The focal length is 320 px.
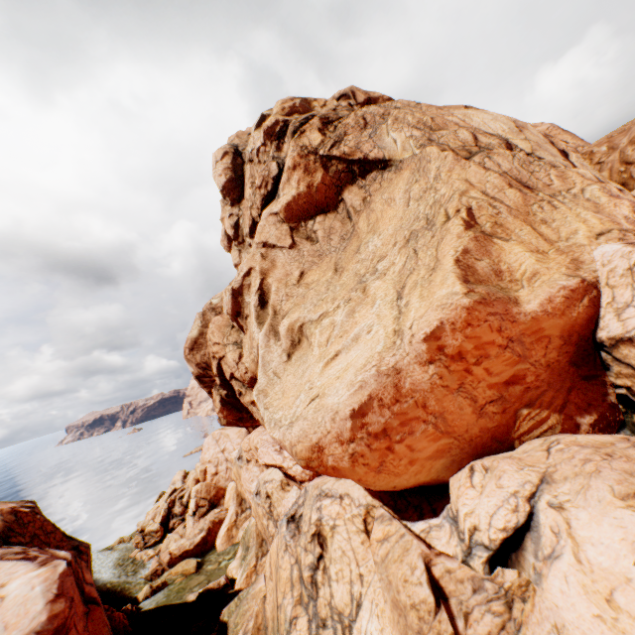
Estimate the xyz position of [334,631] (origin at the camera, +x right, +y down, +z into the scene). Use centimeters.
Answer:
(54, 971, 982)

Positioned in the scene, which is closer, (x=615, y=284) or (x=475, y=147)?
(x=615, y=284)

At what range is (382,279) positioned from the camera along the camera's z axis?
12.2m

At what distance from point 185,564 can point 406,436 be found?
34.4 meters

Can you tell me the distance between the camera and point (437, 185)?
13.5m

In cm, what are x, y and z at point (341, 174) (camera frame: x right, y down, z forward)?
(133, -782, 1731)

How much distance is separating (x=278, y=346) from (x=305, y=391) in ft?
10.1

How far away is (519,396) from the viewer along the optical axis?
995cm

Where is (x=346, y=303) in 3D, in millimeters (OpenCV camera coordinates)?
(1116, -549, 12109)

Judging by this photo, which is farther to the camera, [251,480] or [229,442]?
[229,442]

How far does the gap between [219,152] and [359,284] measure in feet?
48.8

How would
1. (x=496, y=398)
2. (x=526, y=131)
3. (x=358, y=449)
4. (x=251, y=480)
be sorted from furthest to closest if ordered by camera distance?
1. (x=251, y=480)
2. (x=526, y=131)
3. (x=496, y=398)
4. (x=358, y=449)

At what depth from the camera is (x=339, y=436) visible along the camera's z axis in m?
9.15

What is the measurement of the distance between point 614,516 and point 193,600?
3095cm

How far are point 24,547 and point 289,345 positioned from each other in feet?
56.4

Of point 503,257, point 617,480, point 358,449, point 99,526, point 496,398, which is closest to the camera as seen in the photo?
point 617,480

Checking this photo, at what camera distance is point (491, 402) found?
9.91 meters

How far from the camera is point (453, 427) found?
9.80 metres

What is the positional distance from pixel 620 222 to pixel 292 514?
17.1 meters

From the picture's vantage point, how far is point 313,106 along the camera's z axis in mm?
21453

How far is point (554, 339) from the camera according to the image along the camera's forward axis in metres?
9.89

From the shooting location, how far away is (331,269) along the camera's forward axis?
14.7 meters

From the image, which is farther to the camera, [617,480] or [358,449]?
[358,449]
